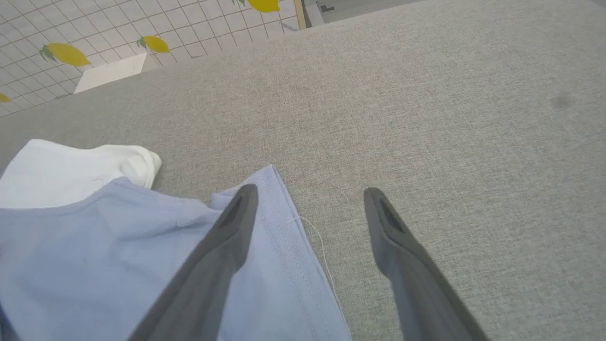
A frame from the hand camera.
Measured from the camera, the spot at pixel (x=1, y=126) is 300 millimetres away.
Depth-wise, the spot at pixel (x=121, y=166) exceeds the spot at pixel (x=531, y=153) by 34 millimetres.
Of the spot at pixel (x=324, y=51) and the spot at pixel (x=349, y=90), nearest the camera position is the spot at pixel (x=349, y=90).
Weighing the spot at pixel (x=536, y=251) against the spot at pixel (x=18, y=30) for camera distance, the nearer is the spot at pixel (x=536, y=251).
